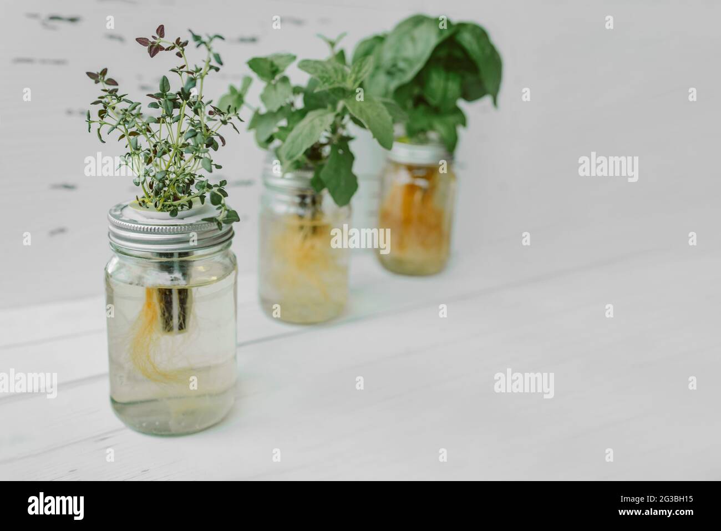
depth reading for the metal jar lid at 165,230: 25.4 inches
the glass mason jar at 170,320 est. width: 3.1 inches
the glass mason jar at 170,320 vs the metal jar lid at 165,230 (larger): the glass mason jar
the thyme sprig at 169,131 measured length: 4.7 inches
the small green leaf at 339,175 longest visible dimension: 1.8 inches
